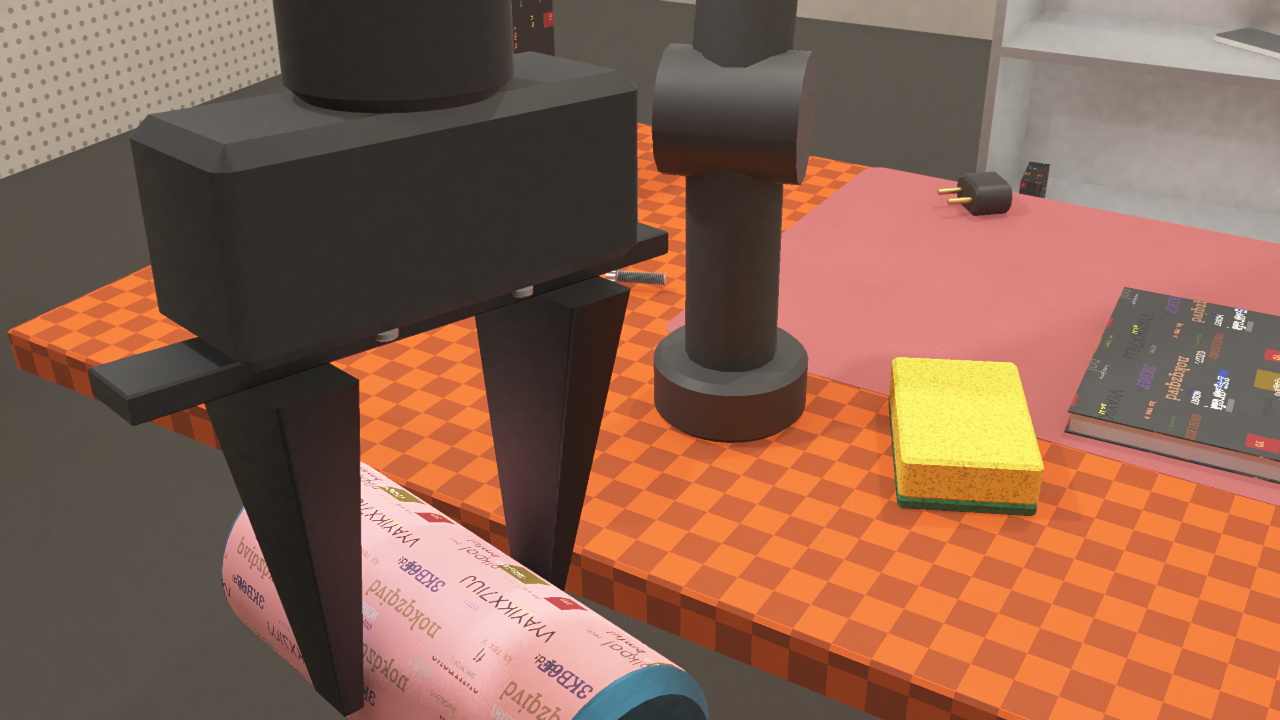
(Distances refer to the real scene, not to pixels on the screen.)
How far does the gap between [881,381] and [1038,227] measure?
0.26 meters

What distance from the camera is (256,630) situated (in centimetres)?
32.3

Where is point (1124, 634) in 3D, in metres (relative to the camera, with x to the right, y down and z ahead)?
(0.203, 0.115, 0.525)

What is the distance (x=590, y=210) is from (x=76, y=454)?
1.77 m

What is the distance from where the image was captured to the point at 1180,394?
2.181ft

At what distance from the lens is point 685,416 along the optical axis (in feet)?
2.14

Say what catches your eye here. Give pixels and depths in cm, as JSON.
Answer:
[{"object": "bolt", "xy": [637, 277], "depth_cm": 80.5}, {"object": "sponge", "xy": [962, 437], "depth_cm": 60.4}]

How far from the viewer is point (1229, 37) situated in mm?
1699

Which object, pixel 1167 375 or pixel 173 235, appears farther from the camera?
pixel 1167 375

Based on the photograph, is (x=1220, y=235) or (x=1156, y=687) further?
(x=1220, y=235)

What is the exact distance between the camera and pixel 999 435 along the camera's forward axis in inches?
23.82

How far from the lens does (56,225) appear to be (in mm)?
2577

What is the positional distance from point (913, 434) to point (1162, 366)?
180 millimetres

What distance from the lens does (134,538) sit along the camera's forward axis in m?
1.66

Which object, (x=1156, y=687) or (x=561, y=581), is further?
(x=1156, y=687)

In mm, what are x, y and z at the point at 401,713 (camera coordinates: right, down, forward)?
(-52, 77, 271)

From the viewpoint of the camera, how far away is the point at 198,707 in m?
1.39

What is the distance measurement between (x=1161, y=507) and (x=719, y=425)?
0.713ft
